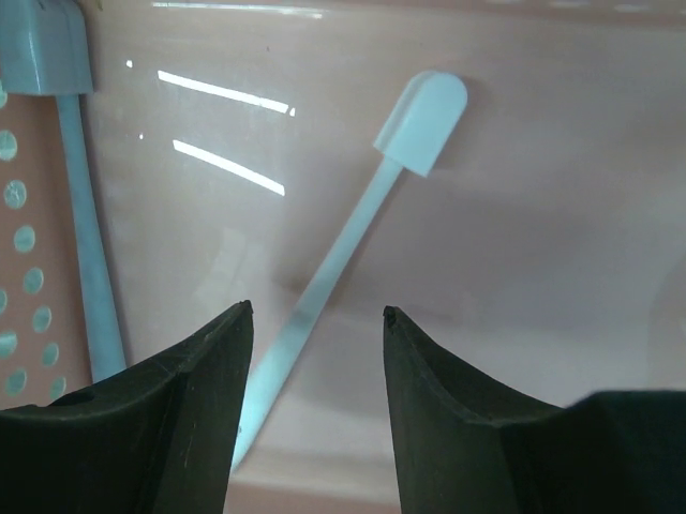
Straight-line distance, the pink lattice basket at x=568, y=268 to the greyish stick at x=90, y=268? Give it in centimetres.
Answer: About 16.6 centimetres.
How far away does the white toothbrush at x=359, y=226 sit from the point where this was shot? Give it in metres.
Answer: About 0.155 metres.
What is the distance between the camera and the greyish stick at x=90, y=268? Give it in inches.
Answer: About 6.5 inches.
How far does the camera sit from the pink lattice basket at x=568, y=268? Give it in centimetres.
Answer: About 15.5 centimetres.
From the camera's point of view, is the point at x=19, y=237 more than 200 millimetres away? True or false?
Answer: False.
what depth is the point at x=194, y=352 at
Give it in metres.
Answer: About 0.099 metres.
